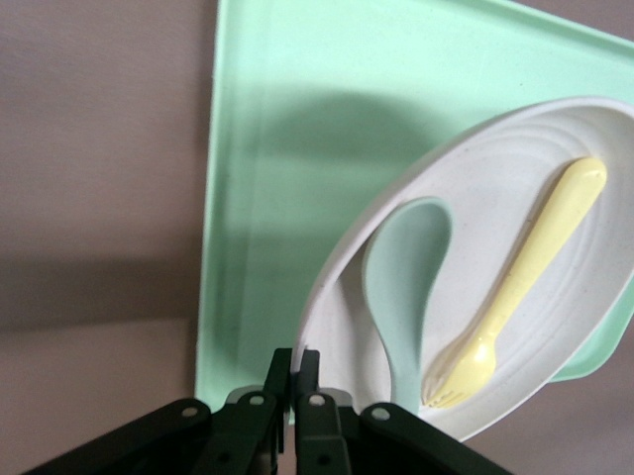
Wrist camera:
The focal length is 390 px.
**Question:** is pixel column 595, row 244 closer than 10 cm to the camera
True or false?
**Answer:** False.

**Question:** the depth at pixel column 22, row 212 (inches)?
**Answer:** 6.6 in.

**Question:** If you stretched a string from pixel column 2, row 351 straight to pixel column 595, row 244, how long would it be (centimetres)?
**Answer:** 29.5 cm.

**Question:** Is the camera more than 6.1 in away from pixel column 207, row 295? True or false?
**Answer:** True.

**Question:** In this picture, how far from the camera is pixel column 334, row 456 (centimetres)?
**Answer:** 8.9 cm.

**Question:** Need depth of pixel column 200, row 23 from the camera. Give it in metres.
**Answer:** 0.165 m.

